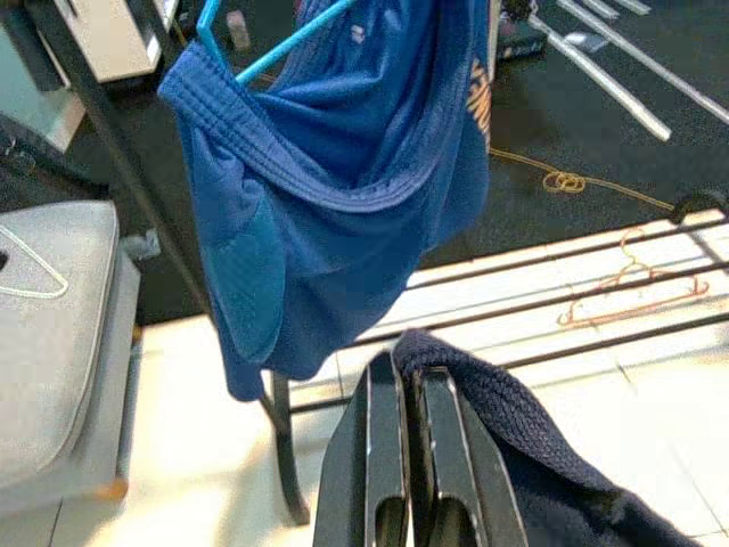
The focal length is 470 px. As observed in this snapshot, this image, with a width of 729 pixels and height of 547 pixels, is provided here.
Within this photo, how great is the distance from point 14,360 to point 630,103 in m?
1.670

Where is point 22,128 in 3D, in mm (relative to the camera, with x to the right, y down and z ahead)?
(-907, -378, 1196)

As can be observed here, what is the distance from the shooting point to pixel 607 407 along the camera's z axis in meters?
0.833

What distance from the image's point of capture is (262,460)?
0.844 metres

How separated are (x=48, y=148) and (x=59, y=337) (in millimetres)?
851

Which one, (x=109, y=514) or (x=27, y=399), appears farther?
(x=109, y=514)

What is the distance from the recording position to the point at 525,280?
1.041 metres

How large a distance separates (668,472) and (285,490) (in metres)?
0.620

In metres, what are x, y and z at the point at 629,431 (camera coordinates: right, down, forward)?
(0.450, 0.275, 0.803)

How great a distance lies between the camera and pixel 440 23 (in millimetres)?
303

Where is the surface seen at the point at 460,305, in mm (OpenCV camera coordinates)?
(196, 71, 1011)

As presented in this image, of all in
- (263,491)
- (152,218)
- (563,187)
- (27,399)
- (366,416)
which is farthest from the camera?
(563,187)

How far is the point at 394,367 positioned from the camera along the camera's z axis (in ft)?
0.317

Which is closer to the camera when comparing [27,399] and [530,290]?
[27,399]

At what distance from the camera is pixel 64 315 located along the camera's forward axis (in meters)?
0.684

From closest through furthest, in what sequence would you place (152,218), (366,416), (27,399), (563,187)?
1. (366,416)
2. (152,218)
3. (27,399)
4. (563,187)

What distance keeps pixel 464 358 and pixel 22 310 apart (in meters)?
0.796

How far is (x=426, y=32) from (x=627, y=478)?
772mm

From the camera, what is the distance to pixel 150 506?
812 mm

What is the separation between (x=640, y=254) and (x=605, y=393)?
38.7cm

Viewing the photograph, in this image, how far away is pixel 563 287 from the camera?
3.344ft

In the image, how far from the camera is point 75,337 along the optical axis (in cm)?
66.7
